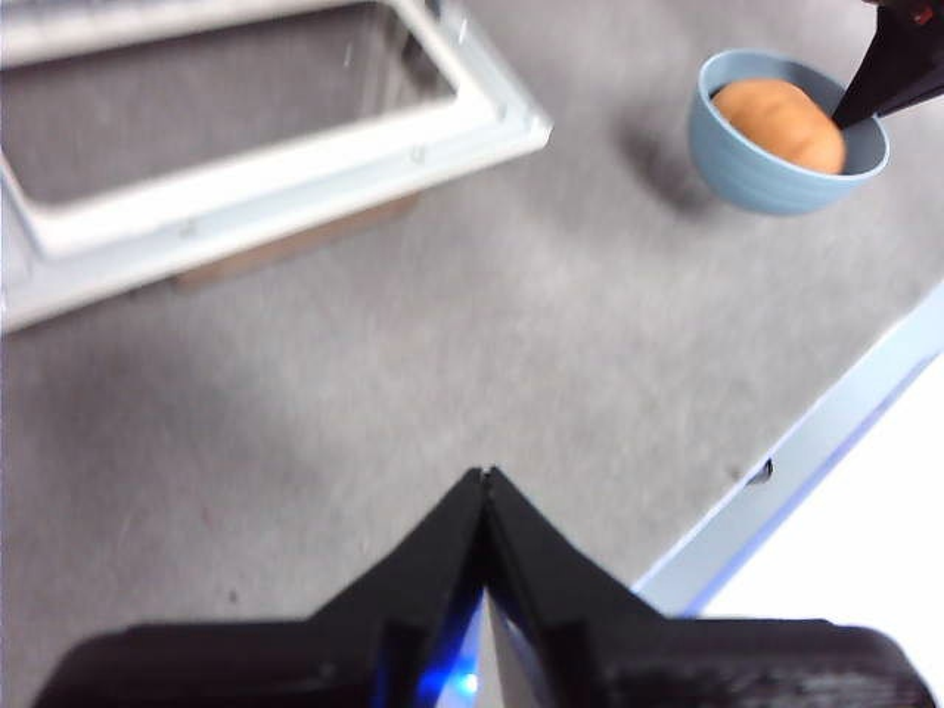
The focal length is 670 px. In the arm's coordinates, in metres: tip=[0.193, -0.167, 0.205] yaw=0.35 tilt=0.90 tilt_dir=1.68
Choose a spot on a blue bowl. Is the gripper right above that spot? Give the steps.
Blue bowl: pixel (745, 176)
Spot straight below the gripper: (353, 641)
Error right in the picture ≈ 0.197 m
Error up in the picture ≈ 0.248 m
Picture right, in the arm's axes = (cos(yaw), sin(yaw)) = (cos(0.35), sin(0.35)) = (0.939, 0.343)
Picture up, in the arm's axes = (-sin(yaw), cos(yaw)) = (-0.343, 0.939)
Move = error right × picture right + error up × picture up = 0.197 × (0.939, 0.343) + 0.248 × (-0.343, 0.939) = (0.100, 0.300) m
New position = tip + move = (0.193, -0.167) + (0.100, 0.300) = (0.293, 0.133) m
Distance to move = √(0.100² + 0.300²) = 0.316 m
Lined up (within 0.02 m)? 0.316 ≥ 0.02, so no
